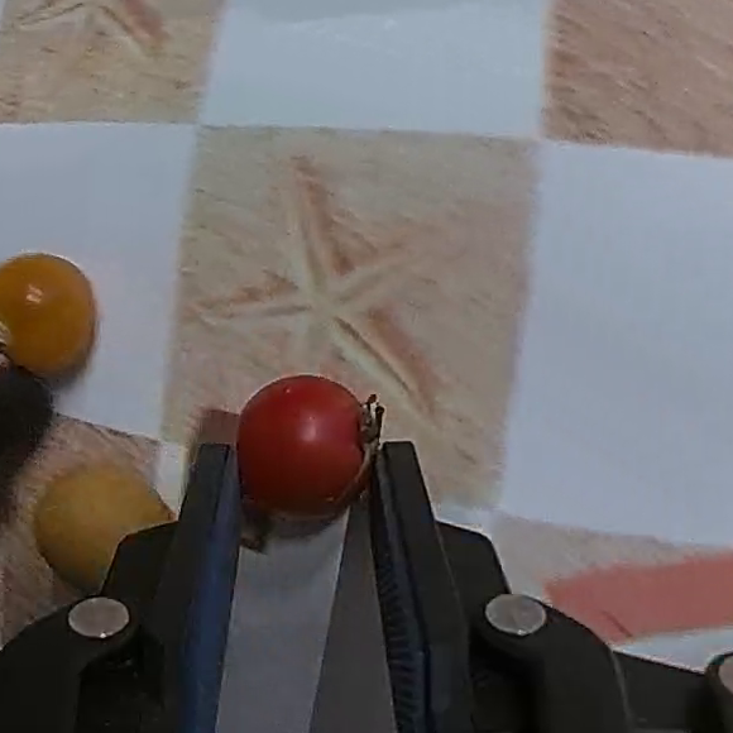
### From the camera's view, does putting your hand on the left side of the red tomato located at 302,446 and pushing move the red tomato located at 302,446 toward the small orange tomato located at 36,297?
no

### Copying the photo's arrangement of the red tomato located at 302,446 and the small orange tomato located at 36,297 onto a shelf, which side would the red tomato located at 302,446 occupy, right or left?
right

